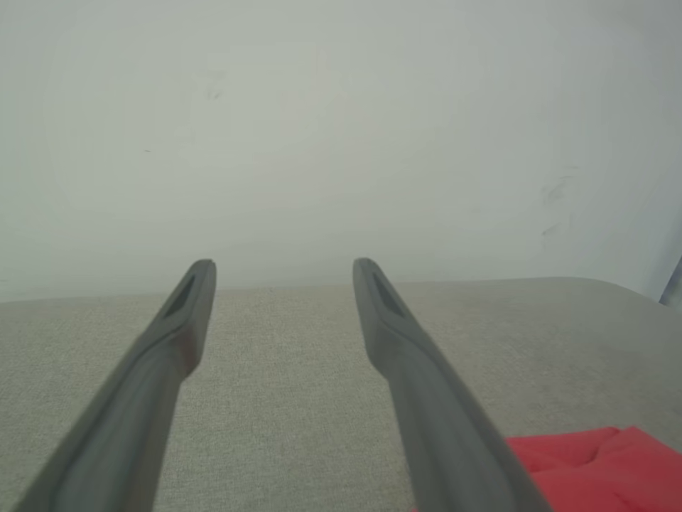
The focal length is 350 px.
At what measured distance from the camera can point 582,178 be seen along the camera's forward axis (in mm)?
814

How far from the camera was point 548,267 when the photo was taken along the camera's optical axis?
89.9 centimetres

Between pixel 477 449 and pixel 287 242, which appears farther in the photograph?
pixel 287 242

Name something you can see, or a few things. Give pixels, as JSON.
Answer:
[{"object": "jersey", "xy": [617, 468]}]

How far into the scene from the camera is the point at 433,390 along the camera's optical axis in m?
0.068

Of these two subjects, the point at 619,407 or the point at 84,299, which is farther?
the point at 84,299

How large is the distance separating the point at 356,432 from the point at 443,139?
1.859 ft

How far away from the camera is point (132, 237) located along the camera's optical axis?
572 millimetres

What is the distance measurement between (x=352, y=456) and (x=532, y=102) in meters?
0.723

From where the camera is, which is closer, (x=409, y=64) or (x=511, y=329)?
(x=511, y=329)

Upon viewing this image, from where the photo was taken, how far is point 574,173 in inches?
31.56

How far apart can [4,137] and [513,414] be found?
74.1cm

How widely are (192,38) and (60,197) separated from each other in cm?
33.3

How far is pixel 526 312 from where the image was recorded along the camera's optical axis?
49.0 cm

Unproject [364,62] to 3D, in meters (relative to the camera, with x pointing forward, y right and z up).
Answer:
(0.576, 0.039, 0.323)

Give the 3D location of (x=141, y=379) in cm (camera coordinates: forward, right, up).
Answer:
(6.2, -3.8, -2.4)

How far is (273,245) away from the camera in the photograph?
2.160 feet

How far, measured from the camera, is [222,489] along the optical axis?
220mm
